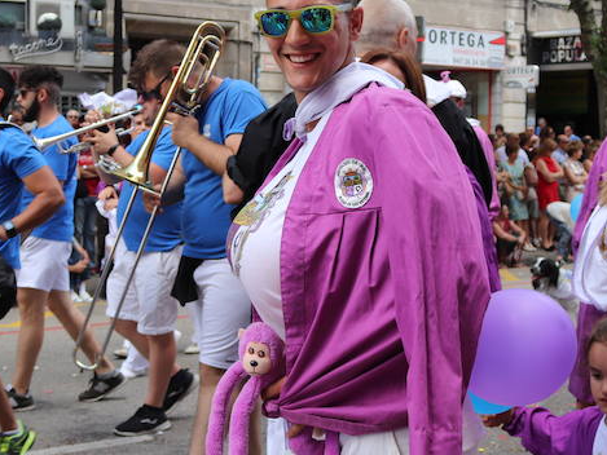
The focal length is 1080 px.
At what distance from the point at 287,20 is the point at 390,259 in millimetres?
737

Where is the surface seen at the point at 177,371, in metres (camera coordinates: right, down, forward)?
(-0.78, 0.89, 6.74)

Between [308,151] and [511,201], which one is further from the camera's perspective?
[511,201]

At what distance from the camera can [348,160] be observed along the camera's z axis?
8.48 ft

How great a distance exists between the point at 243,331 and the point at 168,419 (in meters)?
3.95

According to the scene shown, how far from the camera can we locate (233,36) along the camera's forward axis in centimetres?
2167

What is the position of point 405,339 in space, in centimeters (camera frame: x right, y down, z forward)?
(23, 25, 241)

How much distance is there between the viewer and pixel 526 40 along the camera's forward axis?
2847cm

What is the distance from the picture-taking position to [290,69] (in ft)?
9.36

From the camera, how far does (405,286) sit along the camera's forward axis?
2.43 meters

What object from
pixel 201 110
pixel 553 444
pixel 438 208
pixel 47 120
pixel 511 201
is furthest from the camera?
pixel 511 201

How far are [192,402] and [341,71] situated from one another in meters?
4.66

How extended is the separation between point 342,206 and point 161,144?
3649 mm

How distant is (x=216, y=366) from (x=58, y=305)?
252 centimetres

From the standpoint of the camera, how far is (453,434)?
241 centimetres

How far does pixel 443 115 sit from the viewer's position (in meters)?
4.06

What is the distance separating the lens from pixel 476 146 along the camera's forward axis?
4082mm

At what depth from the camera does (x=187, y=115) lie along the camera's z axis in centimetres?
478

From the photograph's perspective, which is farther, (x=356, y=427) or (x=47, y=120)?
(x=47, y=120)

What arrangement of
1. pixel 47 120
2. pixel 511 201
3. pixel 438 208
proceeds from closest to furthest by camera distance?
pixel 438 208 < pixel 47 120 < pixel 511 201

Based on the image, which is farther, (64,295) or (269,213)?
(64,295)

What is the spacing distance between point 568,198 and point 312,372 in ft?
56.3

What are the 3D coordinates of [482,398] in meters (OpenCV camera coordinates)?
(0.47, 0.45, 2.87)
